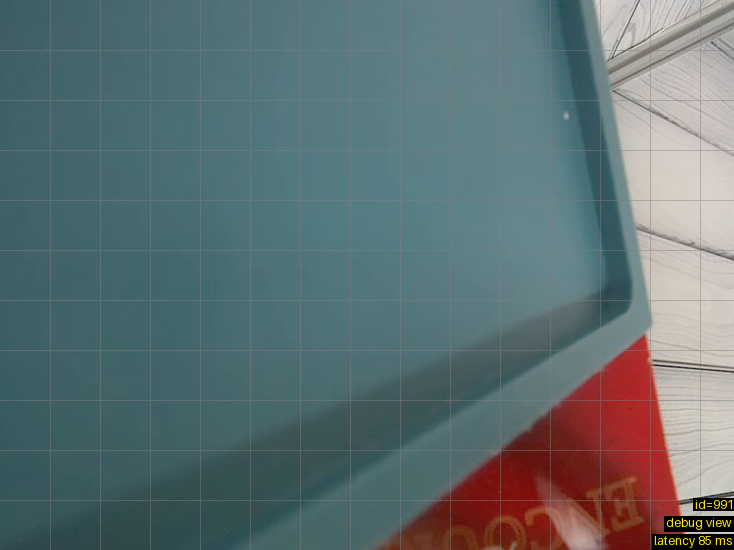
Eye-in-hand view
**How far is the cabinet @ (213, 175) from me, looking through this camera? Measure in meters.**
0.040

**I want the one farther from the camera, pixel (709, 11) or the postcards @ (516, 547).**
pixel (709, 11)

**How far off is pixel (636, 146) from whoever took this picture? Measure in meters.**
0.632

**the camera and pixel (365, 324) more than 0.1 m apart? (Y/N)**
N

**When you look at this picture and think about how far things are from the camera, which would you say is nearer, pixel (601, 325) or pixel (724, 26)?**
pixel (601, 325)

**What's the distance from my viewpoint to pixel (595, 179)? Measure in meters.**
0.084

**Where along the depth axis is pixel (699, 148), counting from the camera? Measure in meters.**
0.567

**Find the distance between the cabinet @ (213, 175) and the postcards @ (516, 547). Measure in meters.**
0.092

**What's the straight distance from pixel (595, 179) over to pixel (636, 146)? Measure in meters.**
0.685

